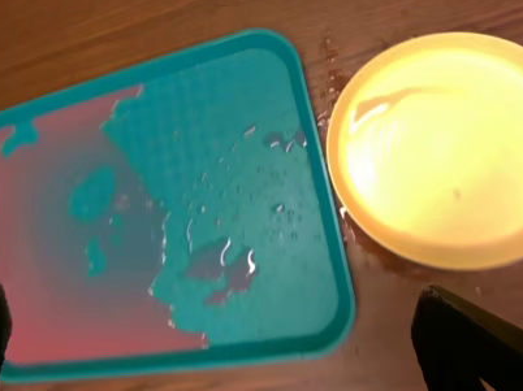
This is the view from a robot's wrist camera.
Estimate the camera's range to the lime-green plate at (461, 151). (in centimeters) ~34.2 cm
Is the lime-green plate at (461, 151) left or right of the robot hand? Right
